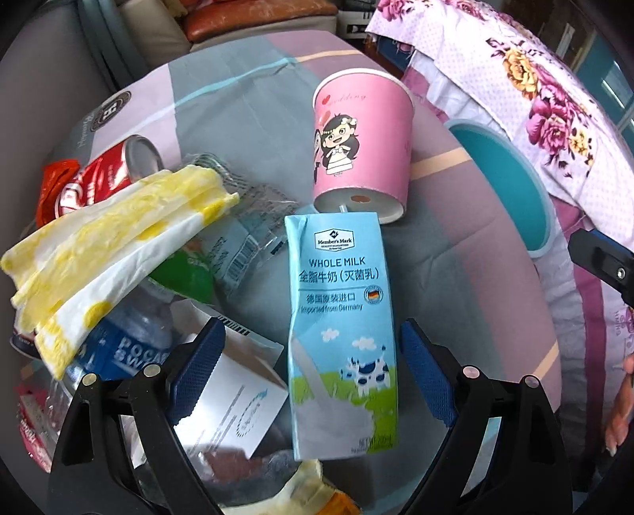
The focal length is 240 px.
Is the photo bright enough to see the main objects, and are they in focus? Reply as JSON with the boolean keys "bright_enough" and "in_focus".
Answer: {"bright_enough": true, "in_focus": true}
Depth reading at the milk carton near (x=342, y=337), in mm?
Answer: 103 millimeters
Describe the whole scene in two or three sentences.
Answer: An open gripper reaches over a padded fabric surface cluttered with packaging and rubbish, including a drink carton, a paper cup, a can, a plastic bottle and crumpled wrappers. A bin and a floral fabric are on the right, and part of a person's hand shows at the right edge.
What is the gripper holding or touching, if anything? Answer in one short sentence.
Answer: The gripper's jaws are open and do not appear to be holding anything.
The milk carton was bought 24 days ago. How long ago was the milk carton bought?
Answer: 24 days ago
